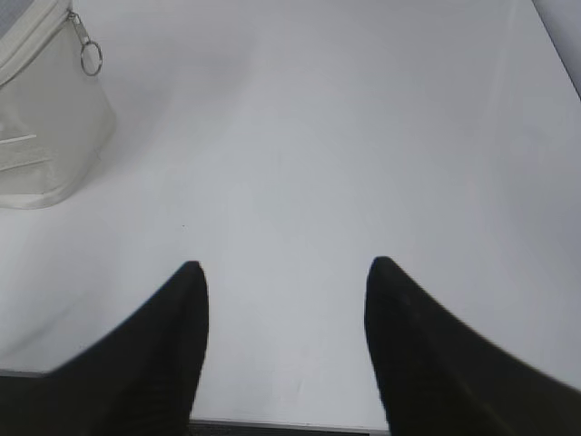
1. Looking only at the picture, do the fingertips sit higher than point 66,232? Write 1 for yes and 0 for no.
0.
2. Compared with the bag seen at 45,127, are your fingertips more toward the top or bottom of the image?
The fingertips are closer to the bottom edge than the bag seen at 45,127.
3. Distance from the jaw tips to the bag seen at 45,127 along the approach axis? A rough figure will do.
Looks like 0.26 metres.
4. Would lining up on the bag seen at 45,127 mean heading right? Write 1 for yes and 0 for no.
0
